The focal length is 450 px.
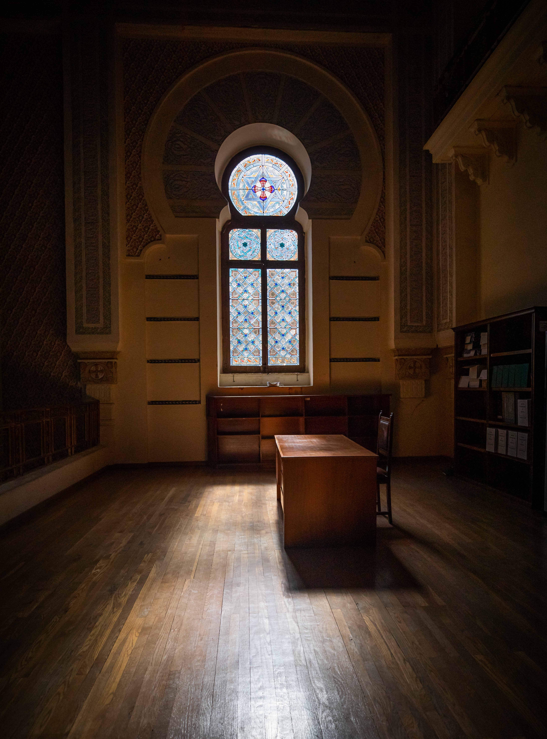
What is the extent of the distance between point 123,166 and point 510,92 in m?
4.54

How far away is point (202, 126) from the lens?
243 inches

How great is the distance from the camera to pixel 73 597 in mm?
2381

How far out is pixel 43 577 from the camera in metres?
2.63

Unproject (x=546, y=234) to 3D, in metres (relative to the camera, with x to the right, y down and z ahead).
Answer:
(2.50, -1.24, 4.16)

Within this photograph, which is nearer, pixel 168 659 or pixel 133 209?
pixel 168 659

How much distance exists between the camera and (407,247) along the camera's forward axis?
615cm

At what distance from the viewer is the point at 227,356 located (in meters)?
6.56

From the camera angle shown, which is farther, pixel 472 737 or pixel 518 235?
pixel 518 235

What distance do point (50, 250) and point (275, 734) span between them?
5.99 meters

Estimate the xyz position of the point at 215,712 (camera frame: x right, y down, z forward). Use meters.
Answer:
(-0.19, 1.16, 1.53)

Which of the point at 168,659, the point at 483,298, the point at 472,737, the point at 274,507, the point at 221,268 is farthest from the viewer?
the point at 221,268

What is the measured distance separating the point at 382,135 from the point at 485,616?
6026 mm

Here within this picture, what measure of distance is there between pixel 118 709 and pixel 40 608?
95cm

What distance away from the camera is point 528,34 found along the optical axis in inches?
141

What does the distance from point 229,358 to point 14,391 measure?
282 cm

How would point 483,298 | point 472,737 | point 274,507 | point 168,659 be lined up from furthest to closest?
point 483,298
point 274,507
point 168,659
point 472,737

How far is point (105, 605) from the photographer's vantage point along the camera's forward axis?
2.30 metres

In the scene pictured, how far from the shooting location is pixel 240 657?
1854mm

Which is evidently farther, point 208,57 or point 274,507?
point 208,57

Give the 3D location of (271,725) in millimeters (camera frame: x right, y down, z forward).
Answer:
(-8, 1153, 1470)

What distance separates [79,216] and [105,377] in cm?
211

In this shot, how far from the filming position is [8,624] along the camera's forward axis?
2.12 metres
